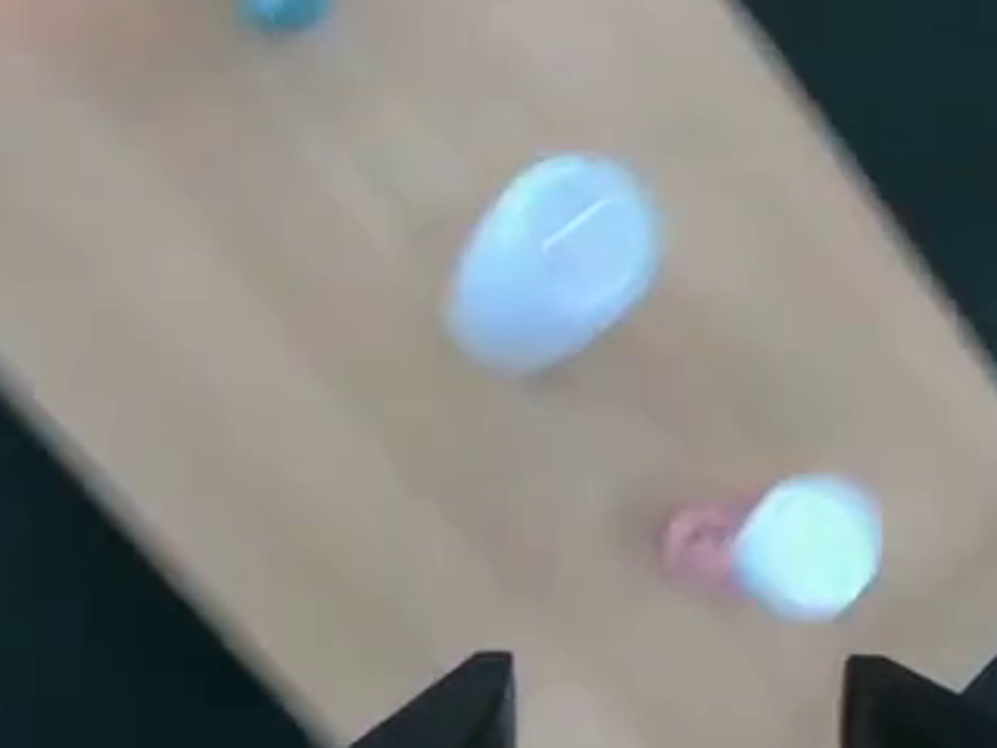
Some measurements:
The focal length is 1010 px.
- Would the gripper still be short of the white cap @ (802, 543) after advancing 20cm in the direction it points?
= No
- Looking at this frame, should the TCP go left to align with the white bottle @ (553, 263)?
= Yes
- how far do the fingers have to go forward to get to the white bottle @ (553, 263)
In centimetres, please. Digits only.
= 9.1
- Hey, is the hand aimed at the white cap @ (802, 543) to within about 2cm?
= No
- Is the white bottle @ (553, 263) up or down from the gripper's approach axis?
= up
